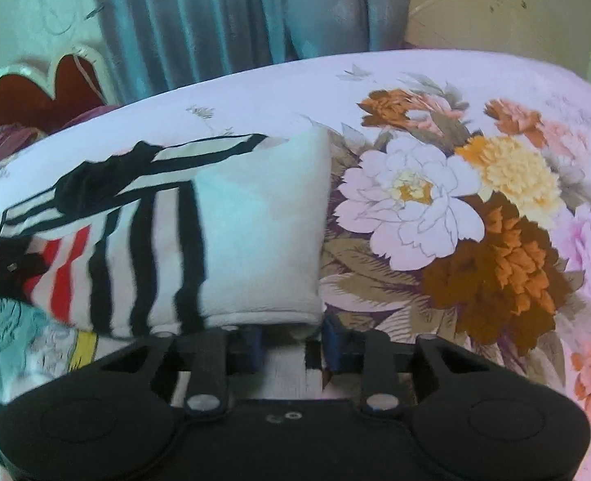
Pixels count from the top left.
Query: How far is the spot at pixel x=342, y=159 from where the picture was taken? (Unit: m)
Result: about 0.270 m
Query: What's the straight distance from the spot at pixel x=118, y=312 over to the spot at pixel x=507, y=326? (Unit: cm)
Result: about 23.8 cm
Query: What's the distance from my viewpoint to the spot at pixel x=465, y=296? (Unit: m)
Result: about 0.164 m
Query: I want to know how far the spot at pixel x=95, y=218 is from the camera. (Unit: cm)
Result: about 24.9 cm
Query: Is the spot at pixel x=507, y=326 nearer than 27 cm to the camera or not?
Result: yes
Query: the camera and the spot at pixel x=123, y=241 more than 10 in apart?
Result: no
